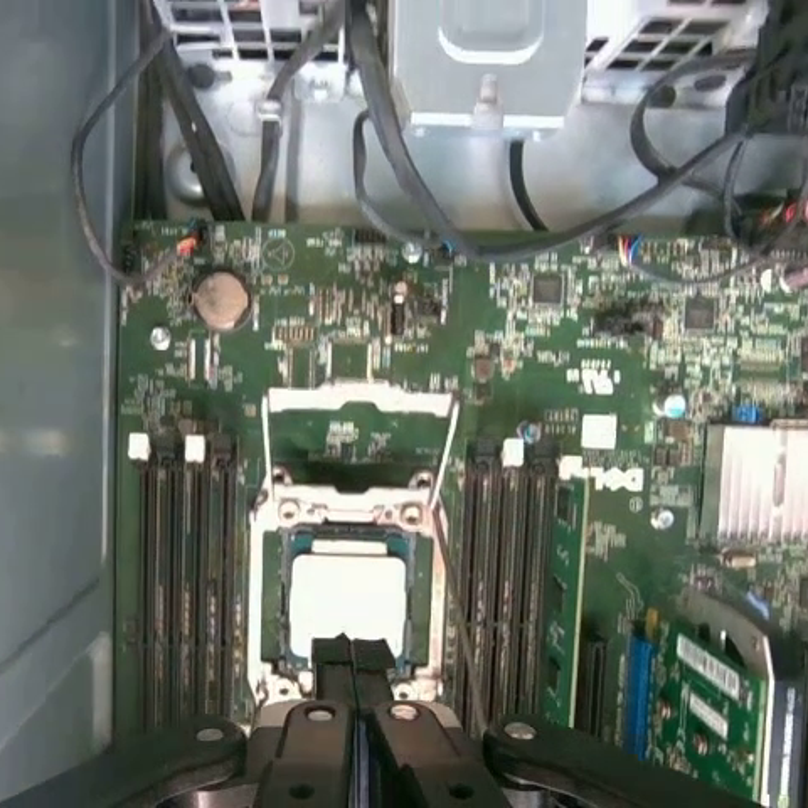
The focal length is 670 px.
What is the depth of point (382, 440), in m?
0.26
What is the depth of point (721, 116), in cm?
26.4
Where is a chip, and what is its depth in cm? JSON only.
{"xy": [547, 290], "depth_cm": 25.5}
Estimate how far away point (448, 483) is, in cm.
26.0
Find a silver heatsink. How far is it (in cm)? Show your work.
Position in the image: (770, 475)
Edges: (770, 428), (770, 542)
Apparent size = 542 − 428 = 114 px
Real size ≈ 4.4 cm
Depth = focal length × real size ÷ apparent size = 670 × 4.4 ÷ 114 = 25.9 cm
